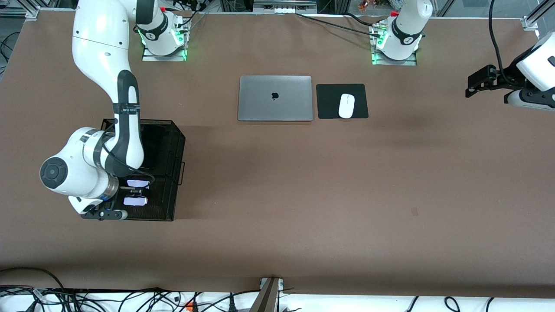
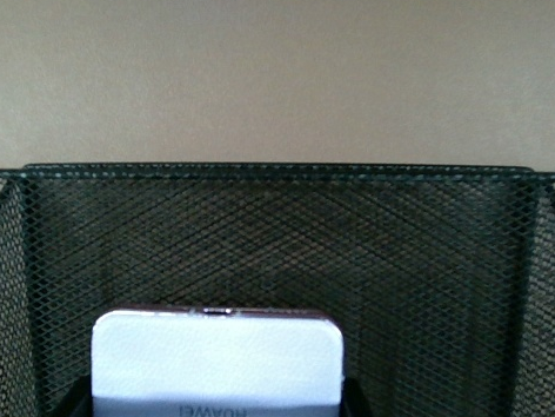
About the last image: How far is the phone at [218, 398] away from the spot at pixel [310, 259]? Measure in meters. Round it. 0.10 m
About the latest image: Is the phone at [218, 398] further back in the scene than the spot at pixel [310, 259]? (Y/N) N
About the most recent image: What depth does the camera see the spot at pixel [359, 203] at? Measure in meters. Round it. 0.22 m
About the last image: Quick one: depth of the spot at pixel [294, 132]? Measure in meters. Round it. 0.21 m
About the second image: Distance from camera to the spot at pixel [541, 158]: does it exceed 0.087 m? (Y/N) Y
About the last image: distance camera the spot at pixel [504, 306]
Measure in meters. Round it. 0.22 m
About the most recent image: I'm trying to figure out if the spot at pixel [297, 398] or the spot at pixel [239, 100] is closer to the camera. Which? the spot at pixel [297, 398]
